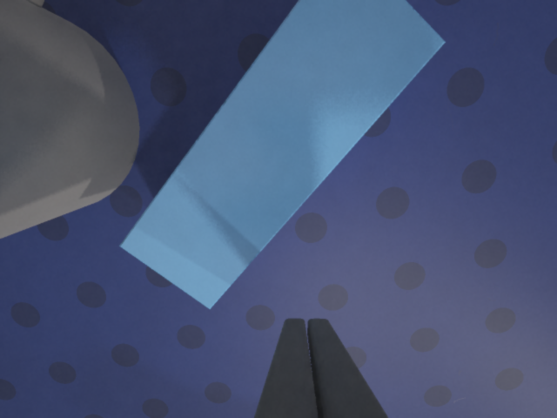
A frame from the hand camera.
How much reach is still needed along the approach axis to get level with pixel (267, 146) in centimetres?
Pixel (267, 146) is 0.9 centimetres ahead.
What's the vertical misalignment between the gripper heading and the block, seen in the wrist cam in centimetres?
It's 6.5 centimetres up.
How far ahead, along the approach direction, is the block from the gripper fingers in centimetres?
0.9 centimetres forward.
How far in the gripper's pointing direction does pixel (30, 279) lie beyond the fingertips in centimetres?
About 4.9 centimetres along the axis.
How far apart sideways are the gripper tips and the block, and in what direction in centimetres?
My estimate is 0.9 centimetres to the left.
